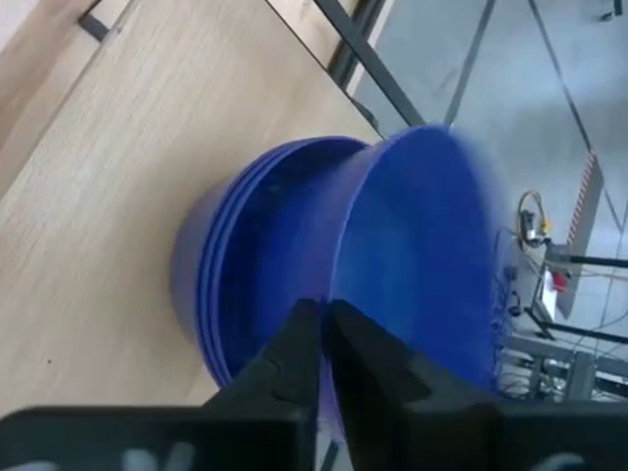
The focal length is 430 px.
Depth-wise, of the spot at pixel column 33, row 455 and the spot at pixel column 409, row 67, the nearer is the spot at pixel column 33, row 455.
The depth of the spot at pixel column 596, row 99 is 3.62 m.
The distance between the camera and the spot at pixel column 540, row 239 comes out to 3.10 m.
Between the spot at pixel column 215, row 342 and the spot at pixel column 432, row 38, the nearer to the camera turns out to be the spot at pixel column 215, row 342.
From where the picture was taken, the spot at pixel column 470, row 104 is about 2.33 m away.
